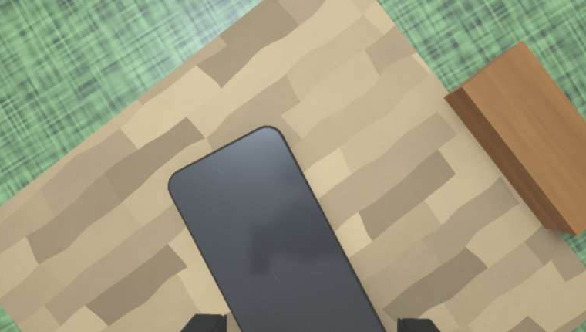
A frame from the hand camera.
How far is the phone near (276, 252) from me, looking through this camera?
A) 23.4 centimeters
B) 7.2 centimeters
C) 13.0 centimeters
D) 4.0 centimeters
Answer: A) 23.4 centimeters
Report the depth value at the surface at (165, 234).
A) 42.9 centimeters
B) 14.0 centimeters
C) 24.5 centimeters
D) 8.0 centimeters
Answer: C) 24.5 centimeters
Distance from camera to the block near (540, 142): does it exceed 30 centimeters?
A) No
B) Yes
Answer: A) No
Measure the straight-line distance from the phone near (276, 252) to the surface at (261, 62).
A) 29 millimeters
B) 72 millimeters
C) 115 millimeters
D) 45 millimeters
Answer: C) 115 millimeters
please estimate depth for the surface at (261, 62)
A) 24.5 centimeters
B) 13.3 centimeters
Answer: A) 24.5 centimeters
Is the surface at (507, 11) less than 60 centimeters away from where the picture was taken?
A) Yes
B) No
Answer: A) Yes
